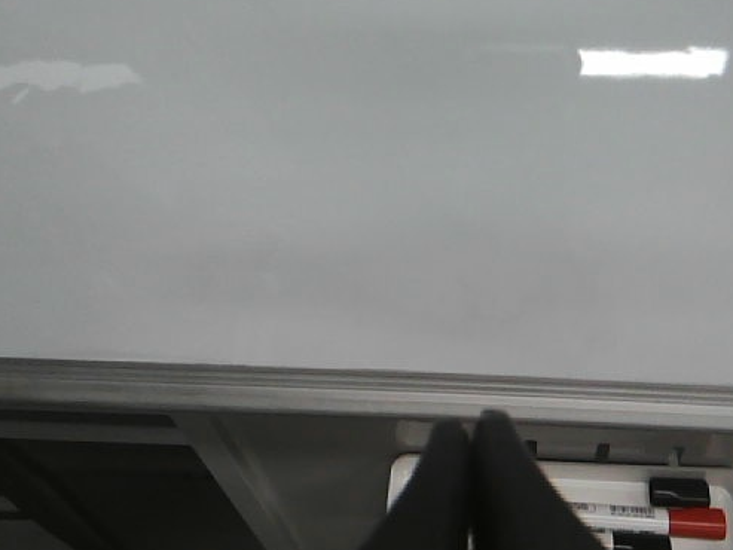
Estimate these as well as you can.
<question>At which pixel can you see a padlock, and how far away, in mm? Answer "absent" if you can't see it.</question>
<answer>absent</answer>
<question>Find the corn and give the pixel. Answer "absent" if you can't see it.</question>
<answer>absent</answer>
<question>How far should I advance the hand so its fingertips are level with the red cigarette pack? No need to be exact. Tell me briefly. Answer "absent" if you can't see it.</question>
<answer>absent</answer>
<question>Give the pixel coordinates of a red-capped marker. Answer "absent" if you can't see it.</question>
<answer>(669, 521)</answer>
